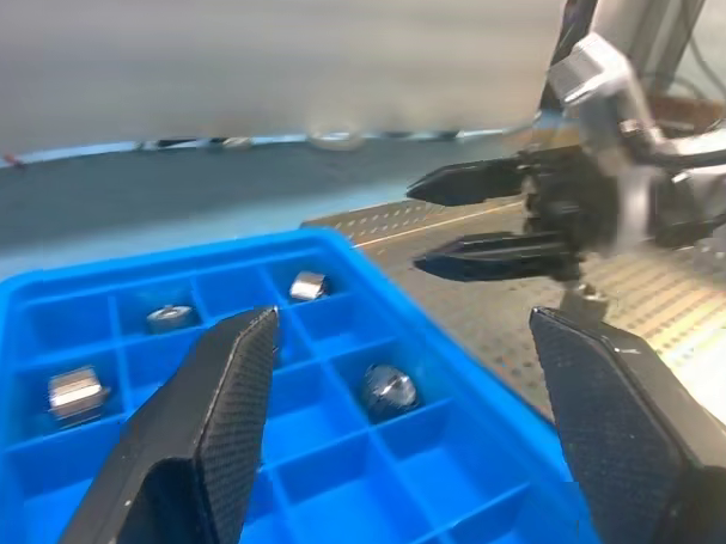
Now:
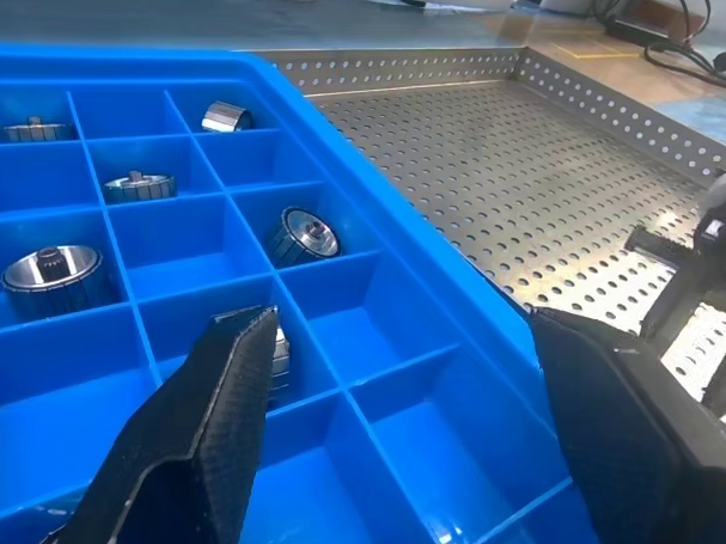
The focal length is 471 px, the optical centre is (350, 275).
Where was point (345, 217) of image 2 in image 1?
[418, 367]
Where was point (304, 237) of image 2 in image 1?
[387, 389]
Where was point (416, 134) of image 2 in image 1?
hidden
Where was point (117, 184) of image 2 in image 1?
hidden
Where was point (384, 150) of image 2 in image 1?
[440, 286]
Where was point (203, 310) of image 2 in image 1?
[318, 466]
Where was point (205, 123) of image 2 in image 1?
[293, 291]
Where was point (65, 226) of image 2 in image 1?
hidden
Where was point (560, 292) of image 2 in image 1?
hidden
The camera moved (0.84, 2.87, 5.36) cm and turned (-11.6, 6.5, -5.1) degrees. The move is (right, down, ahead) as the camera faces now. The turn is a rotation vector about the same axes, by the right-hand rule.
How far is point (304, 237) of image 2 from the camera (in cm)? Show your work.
In image 1: (387, 389)
Lens distortion: small
Corrected for the turn = (387, 389) rotated by (11.6, -6.5, 5.1) degrees = (327, 292)
Parallax in y = 292 - 237 = 55 px
Pixels from centre = 292 - 275 = 17 px
Depth = (focal length · move down - pixels from centre · move ahead) / parallax = (471 · 2.87 - 17 · 5.36) / 55 = (1351.77 - 91.12) / 55 = 1260.65 / 55 = 22.9 cm
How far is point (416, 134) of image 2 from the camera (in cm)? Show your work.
In image 1: hidden, so can't triangulate
Estimated depth ≈ 40.5 cm
